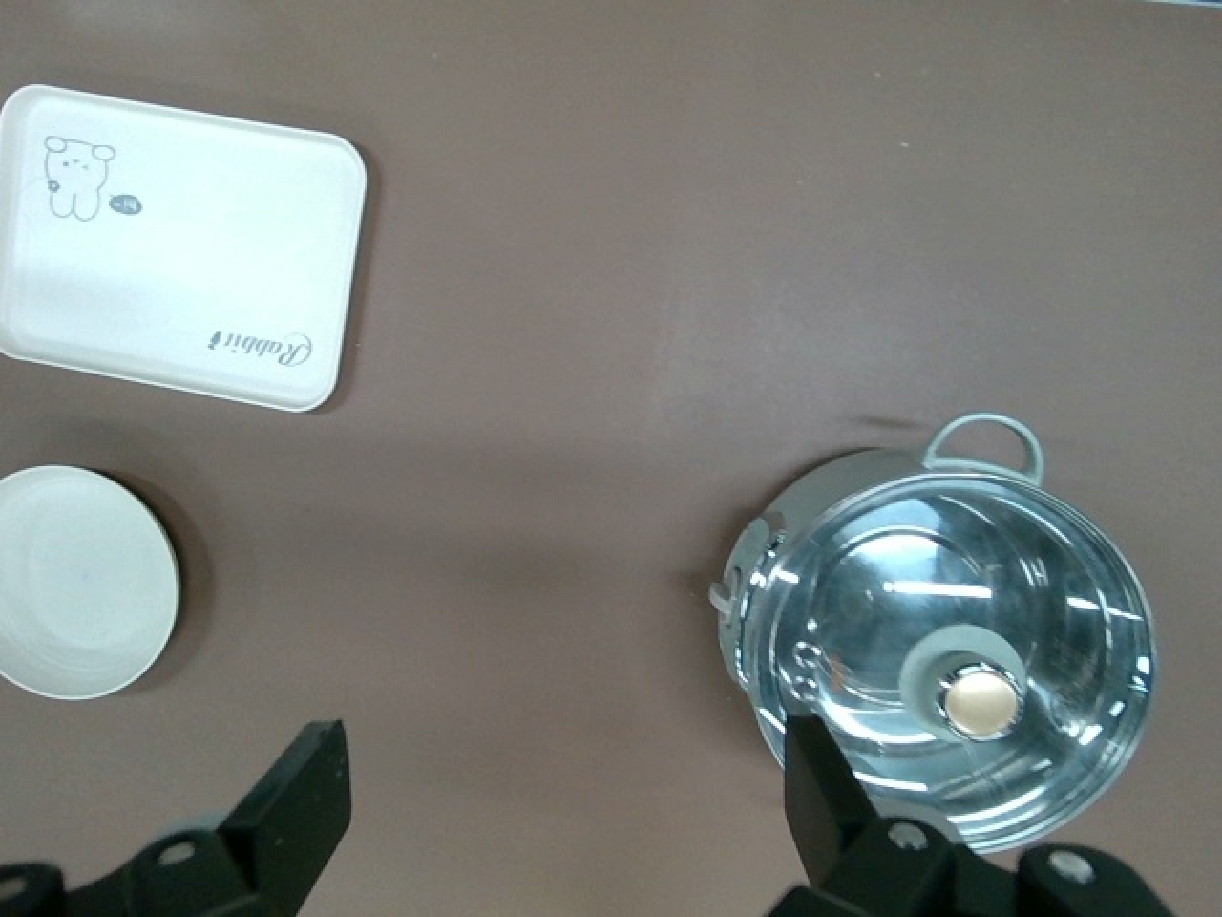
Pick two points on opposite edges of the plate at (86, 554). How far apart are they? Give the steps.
Physical size ≈ 19.2 cm
Opposite edges: (89, 472), (89, 698)
Apparent size = 698 - 472 = 226 px
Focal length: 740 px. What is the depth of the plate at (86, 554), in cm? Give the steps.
Depth = focal length × physical size / apparent size = 740 × 19.2 / 226 = 62.9 cm
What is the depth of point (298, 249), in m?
0.589
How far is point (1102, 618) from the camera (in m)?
0.455
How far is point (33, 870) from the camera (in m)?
0.100
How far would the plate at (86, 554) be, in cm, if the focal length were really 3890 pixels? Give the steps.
Depth = focal length × physical size / apparent size = 3890 × 19.2 / 226 = 330.5 cm
